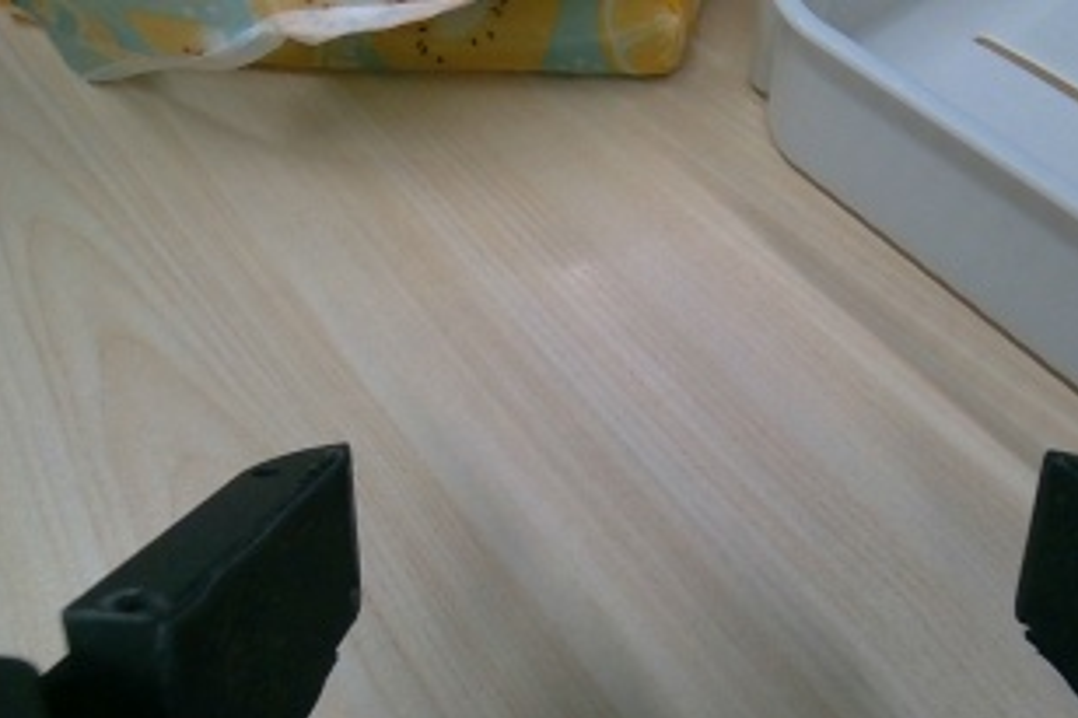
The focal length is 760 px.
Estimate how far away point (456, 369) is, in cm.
15.5
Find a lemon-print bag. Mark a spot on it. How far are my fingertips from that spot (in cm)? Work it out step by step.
Where the fingertips would meet: at (671, 464), depth: about 11.2 cm
Lemon-print bag: at (120, 40), depth: about 16.2 cm
Ahead = object depth - fingertip depth = 16.2 - 11.2 = 5.0 cm
Right of the fingertips: about -11.4 cm
Down from the fingertips: about -8.8 cm
Distance = sqrt(ahead^2 + right^2 + down^2) = sqrt(5.0^2 + (-11.4)^2 + (-8.8)^2) = 15.2 cm
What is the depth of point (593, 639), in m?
0.130
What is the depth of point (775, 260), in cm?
16.5
